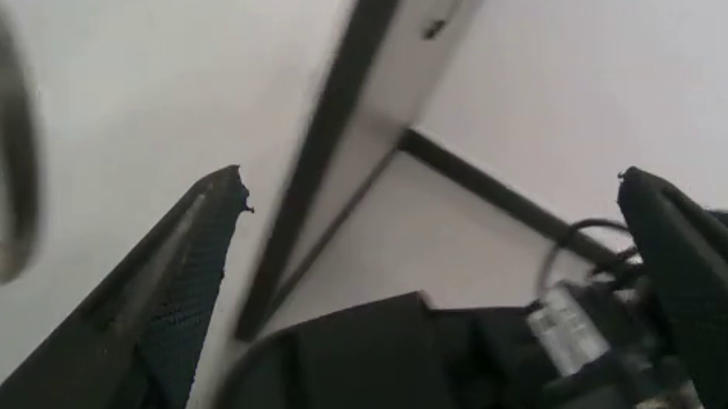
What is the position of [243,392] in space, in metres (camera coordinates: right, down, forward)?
(-0.067, 0.106, 0.284)

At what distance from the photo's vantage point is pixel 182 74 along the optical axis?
215 millimetres

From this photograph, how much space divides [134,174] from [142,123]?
0.024 metres

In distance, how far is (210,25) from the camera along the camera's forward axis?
22.3 cm

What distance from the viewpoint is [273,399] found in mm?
283

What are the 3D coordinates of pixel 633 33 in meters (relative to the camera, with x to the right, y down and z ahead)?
(0.566, -0.361, 1.010)

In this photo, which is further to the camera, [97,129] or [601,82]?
[601,82]

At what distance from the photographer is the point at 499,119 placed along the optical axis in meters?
1.108

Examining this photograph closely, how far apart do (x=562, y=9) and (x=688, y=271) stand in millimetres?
1052

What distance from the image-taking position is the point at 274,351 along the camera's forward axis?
301 millimetres

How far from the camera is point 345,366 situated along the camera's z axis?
0.291m

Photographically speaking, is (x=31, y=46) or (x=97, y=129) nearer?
(x=31, y=46)

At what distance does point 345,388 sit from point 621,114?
1.052 m

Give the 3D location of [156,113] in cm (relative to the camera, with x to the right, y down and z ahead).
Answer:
(-8.4, -3.7, 20.7)

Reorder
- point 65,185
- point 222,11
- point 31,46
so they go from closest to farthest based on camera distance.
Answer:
point 31,46 < point 65,185 < point 222,11

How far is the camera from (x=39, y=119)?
0.152m

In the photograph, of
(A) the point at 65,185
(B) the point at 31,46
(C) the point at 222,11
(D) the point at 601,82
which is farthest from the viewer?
(D) the point at 601,82

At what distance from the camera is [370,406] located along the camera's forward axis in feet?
0.907

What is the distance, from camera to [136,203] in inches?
8.92

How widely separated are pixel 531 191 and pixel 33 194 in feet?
3.834

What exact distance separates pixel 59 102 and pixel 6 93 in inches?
0.75

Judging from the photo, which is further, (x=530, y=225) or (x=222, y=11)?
(x=530, y=225)

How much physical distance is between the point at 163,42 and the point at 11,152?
71mm
